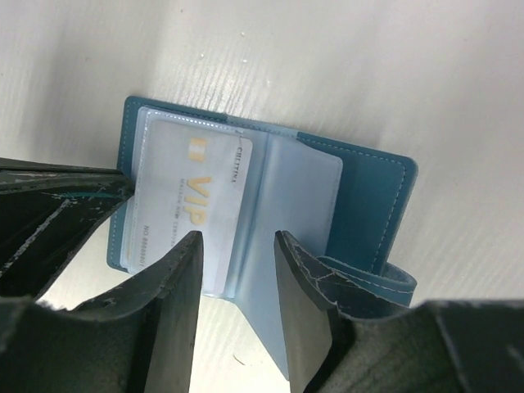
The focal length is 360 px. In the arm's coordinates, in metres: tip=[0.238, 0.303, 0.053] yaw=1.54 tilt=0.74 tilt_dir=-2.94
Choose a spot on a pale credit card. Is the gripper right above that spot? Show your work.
Pale credit card: at (196, 159)
Where the gripper would land: (251, 219)
Gap right in the picture ≈ -0.028 m
Gap up in the picture ≈ 0.030 m
Picture right, in the arm's axes = (cos(yaw), sin(yaw)) = (cos(1.54), sin(1.54)) = (0.031, 1.000)
Picture up, in the arm's axes = (-sin(yaw), cos(yaw)) = (-1.000, 0.031)
Move = gap right × picture right + gap up × picture up = -0.028 × (0.031, 1.000) + 0.030 × (-1.000, 0.031) = (-0.031, -0.027) m
Target = tip + move = (0.238, 0.303) + (-0.031, -0.027) = (0.207, 0.276) m
Distance to move = √((-0.031)² + (-0.027)²) = 0.041 m
Lined up (within 0.02 m)? 0.041 ≥ 0.02, so no
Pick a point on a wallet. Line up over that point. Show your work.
Wallet: at (241, 179)
Where the gripper would land: (251, 219)
Gap right in the picture ≈ -0.005 m
Gap up in the picture ≈ 0.021 m
Picture right, in the arm's axes = (cos(yaw), sin(yaw)) = (cos(1.54), sin(1.54)) = (0.031, 1.000)
Picture up, in the arm's axes = (-sin(yaw), cos(yaw)) = (-1.000, 0.031)
Move = gap right × picture right + gap up × picture up = -0.005 × (0.031, 1.000) + 0.021 × (-1.000, 0.031) = (-0.021, -0.004) m
Target = tip + move = (0.238, 0.303) + (-0.021, -0.004) = (0.217, 0.299) m
Distance to move = √((-0.021)² + (-0.004)²) = 0.021 m
Lined up to begin with (within 0.02 m)? 0.021 ≥ 0.02, so no
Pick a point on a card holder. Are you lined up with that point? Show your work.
Card holder: at (338, 206)
Where the gripper would land: (251, 219)
Gap right in the picture ≈ 0.043 m
Gap up in the picture ≈ 0.007 m
Picture right, in the arm's axes = (cos(yaw), sin(yaw)) = (cos(1.54), sin(1.54)) = (0.031, 1.000)
Picture up, in the arm's axes = (-sin(yaw), cos(yaw)) = (-1.000, 0.031)
Move = gap right × picture right + gap up × picture up = 0.043 × (0.031, 1.000) + 0.007 × (-1.000, 0.031) = (-0.006, 0.043) m
Target = tip + move = (0.238, 0.303) + (-0.006, 0.043) = (0.232, 0.346) m
Distance to move = √((-0.006)² + 0.043²) = 0.043 m
Lined up (within 0.02 m)? 0.043 ≥ 0.02, so no
